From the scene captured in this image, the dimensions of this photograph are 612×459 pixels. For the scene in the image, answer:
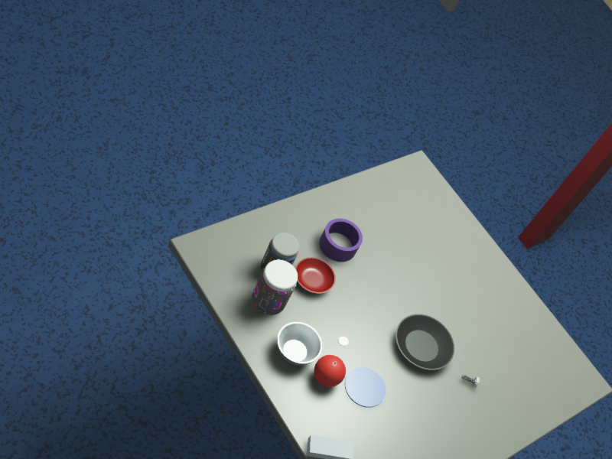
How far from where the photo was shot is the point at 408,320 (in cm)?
206.8

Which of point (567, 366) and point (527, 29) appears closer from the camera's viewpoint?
point (567, 366)

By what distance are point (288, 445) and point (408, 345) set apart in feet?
2.727

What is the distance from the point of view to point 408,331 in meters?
2.065

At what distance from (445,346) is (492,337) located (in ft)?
0.464

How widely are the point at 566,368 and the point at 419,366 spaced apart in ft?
1.312

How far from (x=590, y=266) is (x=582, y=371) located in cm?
146.3

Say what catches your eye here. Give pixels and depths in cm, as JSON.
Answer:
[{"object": "bowl", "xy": [299, 343], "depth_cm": 196.5}, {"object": "coaster", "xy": [365, 387], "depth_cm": 194.9}]

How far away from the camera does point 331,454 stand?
1815mm

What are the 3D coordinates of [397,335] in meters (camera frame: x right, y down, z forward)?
(0.208, 0.241, 2.029)

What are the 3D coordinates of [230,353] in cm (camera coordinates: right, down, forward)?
(-24.0, 39.6, 284.6)

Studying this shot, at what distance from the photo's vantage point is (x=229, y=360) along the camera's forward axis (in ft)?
9.285

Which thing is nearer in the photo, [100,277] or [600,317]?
[100,277]

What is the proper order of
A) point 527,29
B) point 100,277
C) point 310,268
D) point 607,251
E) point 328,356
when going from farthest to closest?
point 527,29, point 607,251, point 100,277, point 310,268, point 328,356

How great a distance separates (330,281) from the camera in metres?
2.078

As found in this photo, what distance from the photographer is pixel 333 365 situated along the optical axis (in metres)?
1.889

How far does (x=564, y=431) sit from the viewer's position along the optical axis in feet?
9.962

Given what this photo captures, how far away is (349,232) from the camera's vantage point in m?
2.168
